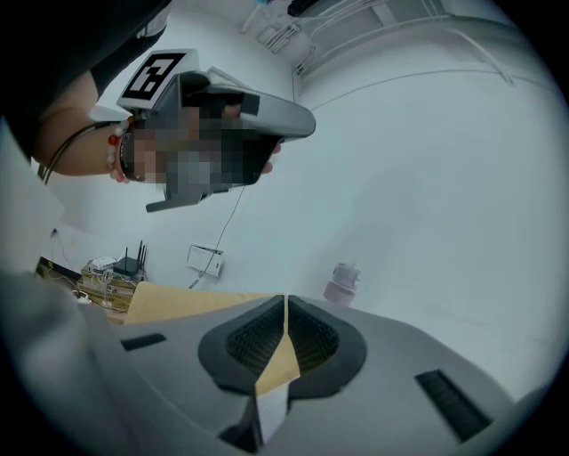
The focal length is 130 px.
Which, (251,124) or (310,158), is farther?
(310,158)

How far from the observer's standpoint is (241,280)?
986mm

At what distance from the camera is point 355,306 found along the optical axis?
0.404m

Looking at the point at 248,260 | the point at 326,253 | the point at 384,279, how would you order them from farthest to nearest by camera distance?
1. the point at 248,260
2. the point at 326,253
3. the point at 384,279

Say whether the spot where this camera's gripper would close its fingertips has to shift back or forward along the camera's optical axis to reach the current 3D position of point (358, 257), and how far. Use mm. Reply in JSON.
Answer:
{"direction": "forward", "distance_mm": 341}

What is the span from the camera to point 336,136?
667 millimetres

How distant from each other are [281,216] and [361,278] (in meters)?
0.568

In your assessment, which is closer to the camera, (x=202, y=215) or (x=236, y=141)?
(x=236, y=141)

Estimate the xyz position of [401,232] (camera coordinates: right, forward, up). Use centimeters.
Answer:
(37.3, 35.9, -1.3)

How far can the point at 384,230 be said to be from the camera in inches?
15.86

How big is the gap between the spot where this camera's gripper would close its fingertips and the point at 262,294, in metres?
0.539

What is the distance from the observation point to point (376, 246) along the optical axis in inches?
16.22

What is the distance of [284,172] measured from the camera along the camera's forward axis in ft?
3.143

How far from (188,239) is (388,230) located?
1306 mm

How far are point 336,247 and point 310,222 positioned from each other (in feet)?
0.625

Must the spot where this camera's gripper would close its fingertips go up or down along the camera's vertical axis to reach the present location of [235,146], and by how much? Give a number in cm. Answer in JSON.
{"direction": "up", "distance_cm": 13.2}

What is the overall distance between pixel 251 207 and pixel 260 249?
0.443 meters

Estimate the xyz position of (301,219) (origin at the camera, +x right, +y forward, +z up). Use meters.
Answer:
(0.081, 0.710, 0.045)

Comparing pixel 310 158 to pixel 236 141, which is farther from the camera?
pixel 310 158

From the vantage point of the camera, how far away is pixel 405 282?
311mm

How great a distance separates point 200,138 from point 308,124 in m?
0.101

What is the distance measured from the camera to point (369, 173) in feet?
1.599

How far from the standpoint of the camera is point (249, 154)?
0.130 m

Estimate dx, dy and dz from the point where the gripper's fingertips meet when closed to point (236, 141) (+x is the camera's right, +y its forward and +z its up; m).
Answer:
(-0.041, 0.004, 0.135)

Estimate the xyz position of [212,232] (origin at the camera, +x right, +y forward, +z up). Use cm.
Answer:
(-64.7, 108.1, -3.5)

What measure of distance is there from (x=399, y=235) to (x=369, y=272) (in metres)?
0.160

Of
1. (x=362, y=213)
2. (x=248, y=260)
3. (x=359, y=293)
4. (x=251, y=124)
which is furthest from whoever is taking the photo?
(x=248, y=260)
